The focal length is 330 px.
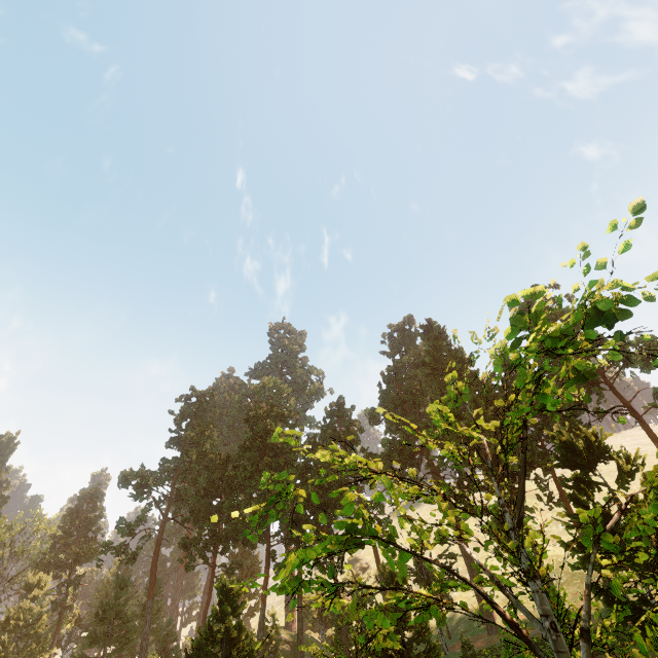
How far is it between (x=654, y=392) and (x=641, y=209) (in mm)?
34832

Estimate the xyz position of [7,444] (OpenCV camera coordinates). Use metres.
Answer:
(-69.21, 24.92, 70.88)

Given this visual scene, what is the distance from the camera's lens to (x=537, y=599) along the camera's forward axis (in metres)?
7.41

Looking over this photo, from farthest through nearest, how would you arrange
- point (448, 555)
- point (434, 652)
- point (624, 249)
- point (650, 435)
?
point (448, 555)
point (650, 435)
point (434, 652)
point (624, 249)

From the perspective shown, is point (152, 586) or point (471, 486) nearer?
point (471, 486)

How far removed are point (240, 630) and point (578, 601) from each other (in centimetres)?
3390

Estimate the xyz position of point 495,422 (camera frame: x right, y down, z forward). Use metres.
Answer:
(2.82, 1.58, 5.59)

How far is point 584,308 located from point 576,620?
704 centimetres

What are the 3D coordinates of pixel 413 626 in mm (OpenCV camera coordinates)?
(5313, 18645, 20609)

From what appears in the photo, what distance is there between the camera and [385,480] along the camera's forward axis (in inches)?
286

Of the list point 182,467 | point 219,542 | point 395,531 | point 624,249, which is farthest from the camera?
point 182,467

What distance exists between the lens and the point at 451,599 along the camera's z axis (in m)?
36.6

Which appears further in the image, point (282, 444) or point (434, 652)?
point (282, 444)

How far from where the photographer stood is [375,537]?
7.09 meters

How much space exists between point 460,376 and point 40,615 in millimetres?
63625

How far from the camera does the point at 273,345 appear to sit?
251 ft

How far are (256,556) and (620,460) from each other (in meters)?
63.9

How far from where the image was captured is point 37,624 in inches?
1571

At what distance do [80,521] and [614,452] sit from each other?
6713 centimetres

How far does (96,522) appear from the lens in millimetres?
51781

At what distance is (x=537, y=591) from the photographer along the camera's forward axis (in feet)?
24.0

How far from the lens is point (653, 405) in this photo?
93.4 ft

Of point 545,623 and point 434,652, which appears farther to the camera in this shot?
point 434,652
